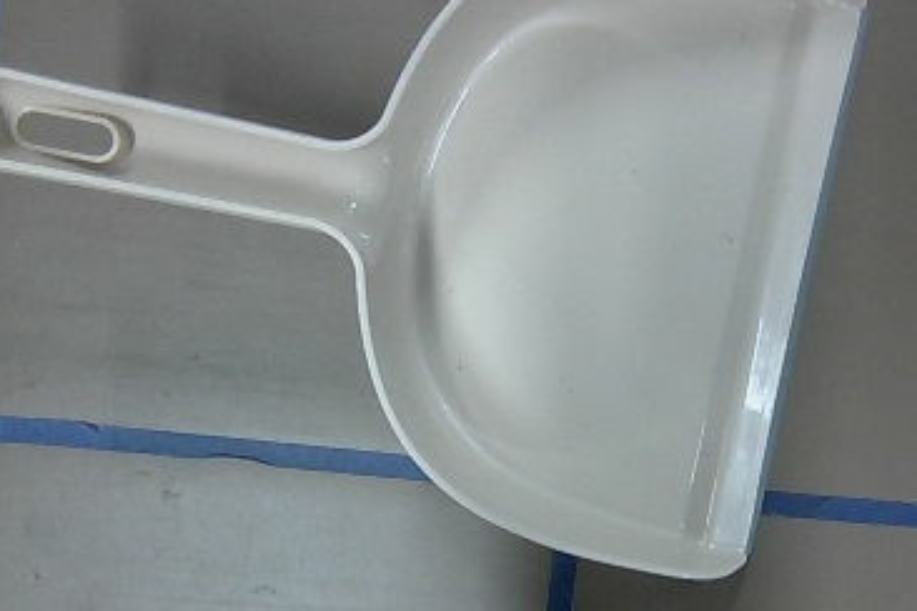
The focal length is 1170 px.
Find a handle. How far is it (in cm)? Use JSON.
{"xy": [18, 123], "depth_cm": 36.6}
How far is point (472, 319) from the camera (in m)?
0.448
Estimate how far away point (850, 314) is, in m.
0.457
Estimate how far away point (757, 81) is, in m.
0.440
